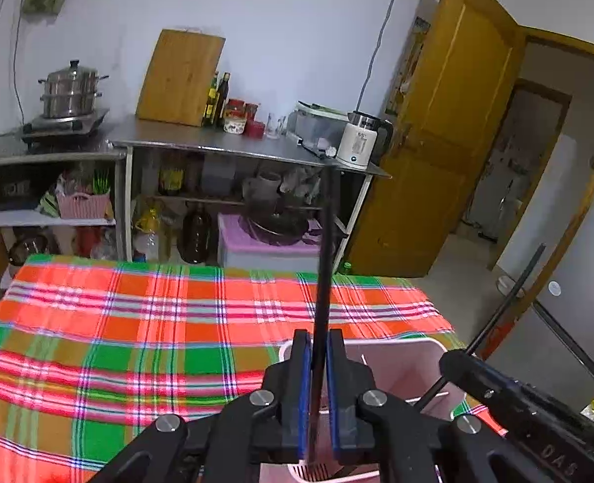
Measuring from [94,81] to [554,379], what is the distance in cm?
205.8

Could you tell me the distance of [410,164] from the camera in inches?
58.28

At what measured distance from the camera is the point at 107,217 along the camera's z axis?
99.3cm

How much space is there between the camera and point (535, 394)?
0.14m

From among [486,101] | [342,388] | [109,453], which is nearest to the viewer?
[342,388]

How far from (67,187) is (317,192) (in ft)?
4.01

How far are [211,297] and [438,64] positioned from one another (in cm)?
146.9

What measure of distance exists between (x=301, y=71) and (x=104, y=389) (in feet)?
5.05

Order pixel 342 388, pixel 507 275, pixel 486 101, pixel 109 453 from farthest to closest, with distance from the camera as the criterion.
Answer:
pixel 507 275, pixel 486 101, pixel 109 453, pixel 342 388

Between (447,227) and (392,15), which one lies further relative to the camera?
(447,227)

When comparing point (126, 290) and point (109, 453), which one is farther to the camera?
point (126, 290)

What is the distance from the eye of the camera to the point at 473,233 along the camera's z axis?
10.863ft

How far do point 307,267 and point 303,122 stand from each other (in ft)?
2.30

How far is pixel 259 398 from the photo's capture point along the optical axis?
0.252 feet

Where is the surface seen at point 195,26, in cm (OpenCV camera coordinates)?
(-48.8, -99.0, 108.7)

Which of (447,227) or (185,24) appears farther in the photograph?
(447,227)

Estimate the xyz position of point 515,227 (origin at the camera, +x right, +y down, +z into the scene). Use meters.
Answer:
(2.122, -0.171, 2.419)

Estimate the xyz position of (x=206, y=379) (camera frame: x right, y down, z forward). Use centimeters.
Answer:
(-10.1, 14.8, 29.5)

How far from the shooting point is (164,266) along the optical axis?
0.45 meters

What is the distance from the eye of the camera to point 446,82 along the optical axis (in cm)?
126.7

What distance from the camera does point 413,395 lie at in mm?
244

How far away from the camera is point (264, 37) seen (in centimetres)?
122.4

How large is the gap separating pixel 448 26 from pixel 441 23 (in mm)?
53
